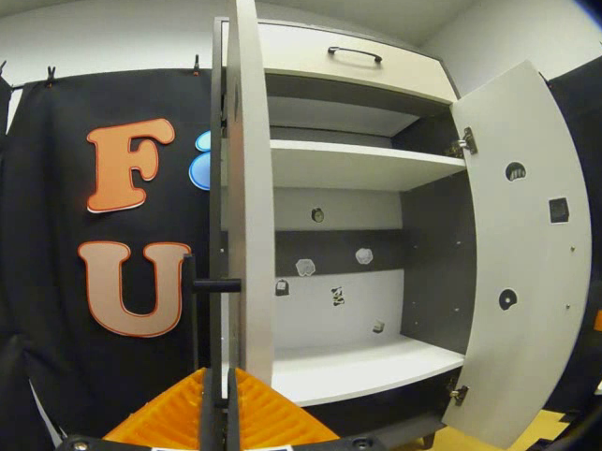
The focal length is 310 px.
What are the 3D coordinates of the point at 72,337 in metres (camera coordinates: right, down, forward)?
(-0.629, 0.381, 0.617)

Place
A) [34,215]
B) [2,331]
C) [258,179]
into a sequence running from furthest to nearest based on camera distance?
[34,215] → [2,331] → [258,179]

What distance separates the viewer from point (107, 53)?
0.949 m

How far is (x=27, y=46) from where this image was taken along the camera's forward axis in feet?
2.580

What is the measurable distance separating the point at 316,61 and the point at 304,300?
0.569 metres

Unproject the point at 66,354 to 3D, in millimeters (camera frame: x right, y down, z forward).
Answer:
(-638, 437, 584)

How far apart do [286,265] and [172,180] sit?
414mm

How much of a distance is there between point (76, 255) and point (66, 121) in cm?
46.3

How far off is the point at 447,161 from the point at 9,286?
1063 millimetres

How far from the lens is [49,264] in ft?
1.946

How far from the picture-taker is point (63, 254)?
61.7cm

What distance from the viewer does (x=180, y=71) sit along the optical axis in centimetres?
77.4

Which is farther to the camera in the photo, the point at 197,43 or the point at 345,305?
the point at 197,43

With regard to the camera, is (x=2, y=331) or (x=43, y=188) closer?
(x=2, y=331)

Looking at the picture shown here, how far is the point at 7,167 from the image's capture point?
1.641ft

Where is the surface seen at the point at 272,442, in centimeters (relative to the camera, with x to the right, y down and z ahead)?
(-0.3, 7.5, 6.9)

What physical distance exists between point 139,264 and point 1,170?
516mm

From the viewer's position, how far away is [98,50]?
937 millimetres

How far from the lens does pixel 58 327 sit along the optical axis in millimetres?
585

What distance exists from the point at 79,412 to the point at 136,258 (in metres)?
0.622

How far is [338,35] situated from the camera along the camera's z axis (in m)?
0.447

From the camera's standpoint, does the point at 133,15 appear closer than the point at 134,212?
No

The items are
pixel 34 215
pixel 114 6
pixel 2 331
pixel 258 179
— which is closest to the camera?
pixel 258 179
